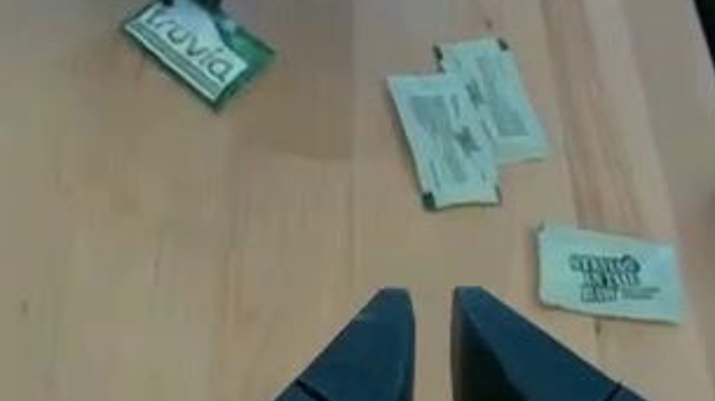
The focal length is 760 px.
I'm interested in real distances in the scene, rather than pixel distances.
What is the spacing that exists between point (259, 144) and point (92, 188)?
0.063m

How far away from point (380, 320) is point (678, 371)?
0.234 meters

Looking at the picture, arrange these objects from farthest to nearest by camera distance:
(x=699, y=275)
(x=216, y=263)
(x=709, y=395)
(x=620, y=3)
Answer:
(x=620, y=3), (x=699, y=275), (x=709, y=395), (x=216, y=263)

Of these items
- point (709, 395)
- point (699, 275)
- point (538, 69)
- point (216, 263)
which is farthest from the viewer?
point (538, 69)

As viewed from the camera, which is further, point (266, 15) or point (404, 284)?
point (266, 15)

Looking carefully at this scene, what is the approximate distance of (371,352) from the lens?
82 mm

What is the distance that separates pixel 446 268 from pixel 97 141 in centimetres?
13.4

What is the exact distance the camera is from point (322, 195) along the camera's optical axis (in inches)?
11.09

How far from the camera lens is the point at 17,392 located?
0.723ft

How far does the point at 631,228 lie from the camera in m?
0.316

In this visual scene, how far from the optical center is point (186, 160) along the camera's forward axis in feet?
0.895

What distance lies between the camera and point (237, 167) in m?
0.277

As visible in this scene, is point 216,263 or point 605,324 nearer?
point 216,263

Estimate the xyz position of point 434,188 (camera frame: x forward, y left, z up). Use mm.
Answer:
(296, -30, 5)

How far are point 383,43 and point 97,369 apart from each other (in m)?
0.178

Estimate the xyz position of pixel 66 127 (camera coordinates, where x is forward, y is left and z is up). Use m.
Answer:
(0.266, 0.103, 0.026)

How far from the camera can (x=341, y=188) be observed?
285 millimetres

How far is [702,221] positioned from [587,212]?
0.183 feet

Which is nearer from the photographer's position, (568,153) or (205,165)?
(205,165)

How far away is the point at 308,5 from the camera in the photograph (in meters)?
0.326

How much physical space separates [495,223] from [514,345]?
21.6cm

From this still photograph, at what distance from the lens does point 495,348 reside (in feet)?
0.275

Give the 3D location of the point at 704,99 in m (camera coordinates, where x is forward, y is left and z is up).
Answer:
(0.367, -0.166, 0.049)
